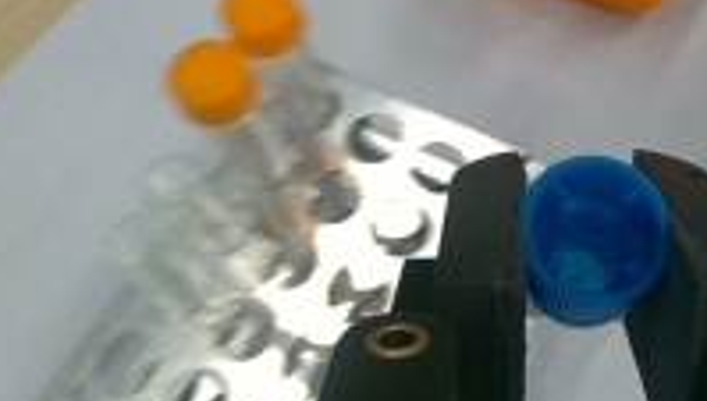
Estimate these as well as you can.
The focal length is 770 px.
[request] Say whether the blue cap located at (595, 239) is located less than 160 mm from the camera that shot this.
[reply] Yes
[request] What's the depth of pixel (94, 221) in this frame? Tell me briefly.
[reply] Roughly 338 mm from the viewpoint.
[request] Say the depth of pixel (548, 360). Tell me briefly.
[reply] Maybe 282 mm.
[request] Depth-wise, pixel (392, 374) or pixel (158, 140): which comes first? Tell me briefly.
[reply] Looks like pixel (392, 374).
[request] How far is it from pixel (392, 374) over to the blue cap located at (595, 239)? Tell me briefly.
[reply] About 36 mm.
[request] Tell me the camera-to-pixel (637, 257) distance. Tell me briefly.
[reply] Looks like 87 mm.
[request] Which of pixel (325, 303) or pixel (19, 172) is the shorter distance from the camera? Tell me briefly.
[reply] Pixel (325, 303) is the nearer one.
